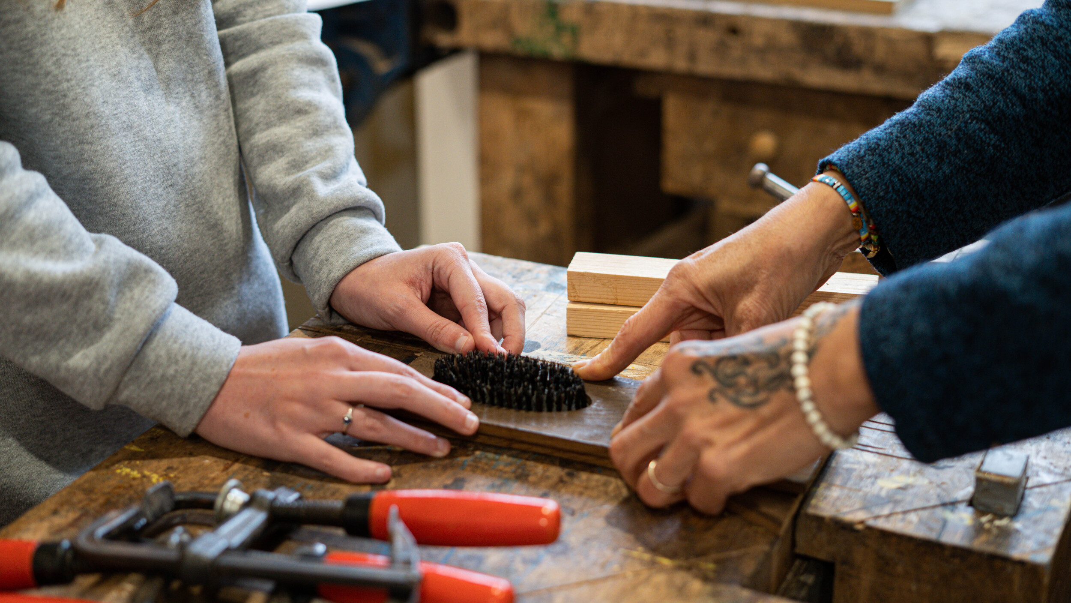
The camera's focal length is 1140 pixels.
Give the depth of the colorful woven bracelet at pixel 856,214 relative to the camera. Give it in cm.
74.4 cm
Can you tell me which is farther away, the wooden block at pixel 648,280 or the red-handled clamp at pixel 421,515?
The wooden block
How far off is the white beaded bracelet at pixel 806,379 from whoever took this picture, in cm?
56.0 cm
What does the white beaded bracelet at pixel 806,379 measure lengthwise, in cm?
6.7 cm
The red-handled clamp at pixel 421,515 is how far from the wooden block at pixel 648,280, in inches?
12.1 in
